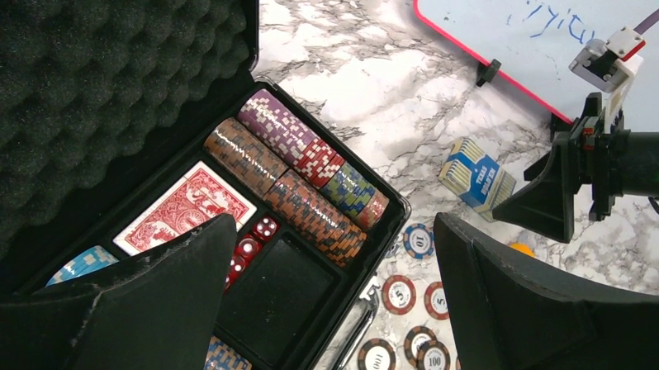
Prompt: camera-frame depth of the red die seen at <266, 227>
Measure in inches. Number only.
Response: 12.3

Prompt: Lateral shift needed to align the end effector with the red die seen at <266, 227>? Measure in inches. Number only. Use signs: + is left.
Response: 2.7

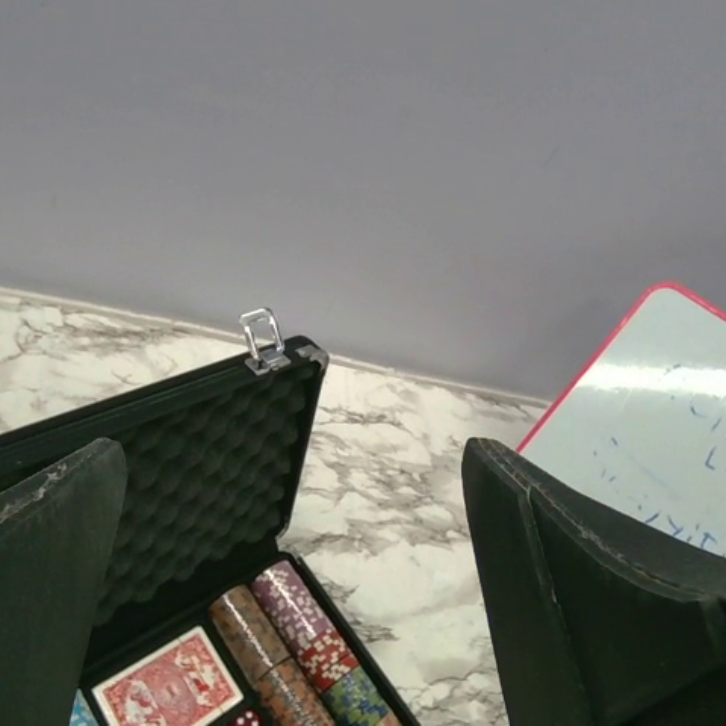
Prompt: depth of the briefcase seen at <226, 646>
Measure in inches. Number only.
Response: 20.2

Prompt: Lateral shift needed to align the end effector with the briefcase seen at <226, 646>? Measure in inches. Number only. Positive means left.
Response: 2.8

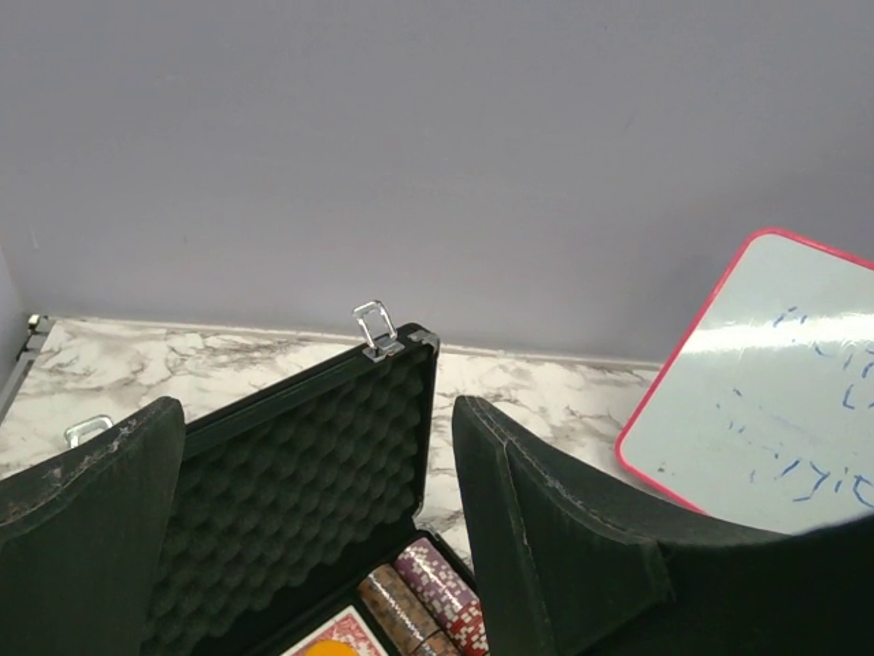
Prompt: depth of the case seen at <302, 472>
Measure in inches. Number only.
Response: 17.0

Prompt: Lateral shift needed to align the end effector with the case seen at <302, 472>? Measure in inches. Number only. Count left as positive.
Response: 1.0

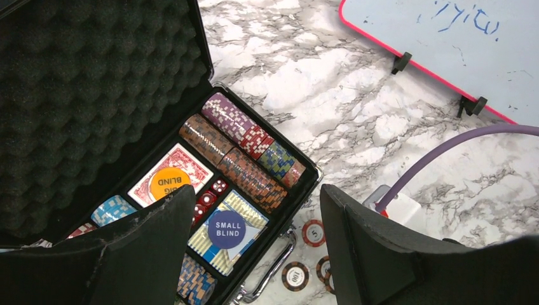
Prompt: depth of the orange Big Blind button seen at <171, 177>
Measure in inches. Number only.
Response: 13.8

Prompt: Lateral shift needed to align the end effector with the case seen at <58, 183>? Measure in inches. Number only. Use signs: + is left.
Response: 8.6

